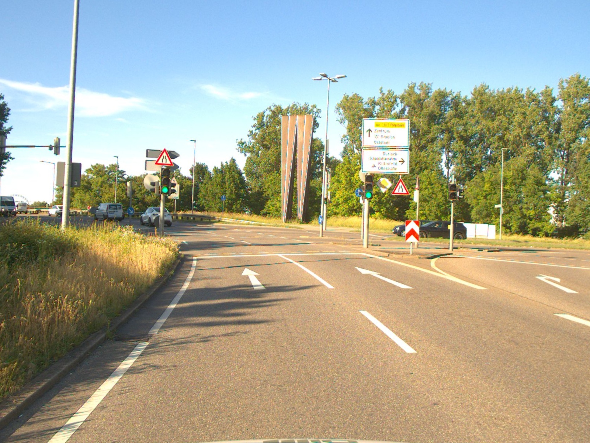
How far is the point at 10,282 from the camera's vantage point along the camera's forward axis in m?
7.73

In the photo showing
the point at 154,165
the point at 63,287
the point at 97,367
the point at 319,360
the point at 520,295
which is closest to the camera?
the point at 97,367

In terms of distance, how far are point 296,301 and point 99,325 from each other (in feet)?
13.5

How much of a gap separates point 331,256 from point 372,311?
11981 mm

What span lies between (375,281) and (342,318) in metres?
5.27

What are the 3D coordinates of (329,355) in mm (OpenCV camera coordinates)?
(385, 1442, 6761)

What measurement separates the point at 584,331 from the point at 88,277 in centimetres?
784

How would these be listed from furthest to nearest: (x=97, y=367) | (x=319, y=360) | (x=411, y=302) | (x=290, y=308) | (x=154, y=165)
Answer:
(x=154, y=165)
(x=411, y=302)
(x=290, y=308)
(x=319, y=360)
(x=97, y=367)

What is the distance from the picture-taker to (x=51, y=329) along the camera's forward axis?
666 cm

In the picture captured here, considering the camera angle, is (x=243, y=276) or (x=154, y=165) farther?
(x=154, y=165)

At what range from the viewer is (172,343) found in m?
7.24

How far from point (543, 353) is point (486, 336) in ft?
3.31

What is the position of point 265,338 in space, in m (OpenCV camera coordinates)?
(-0.38, 1.43, 7.62)

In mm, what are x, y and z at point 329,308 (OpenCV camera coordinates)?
(587, 1402, 10085)

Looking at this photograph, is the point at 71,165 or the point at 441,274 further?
the point at 441,274

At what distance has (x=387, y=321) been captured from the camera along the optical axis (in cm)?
889

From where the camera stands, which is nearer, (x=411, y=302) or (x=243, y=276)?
(x=411, y=302)

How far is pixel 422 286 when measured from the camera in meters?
13.4

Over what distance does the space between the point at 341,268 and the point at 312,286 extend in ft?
14.8

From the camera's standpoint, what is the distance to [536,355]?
6881 millimetres

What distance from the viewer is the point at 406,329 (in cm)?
821

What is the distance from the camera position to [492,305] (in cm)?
1080

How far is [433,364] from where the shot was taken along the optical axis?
6315 mm
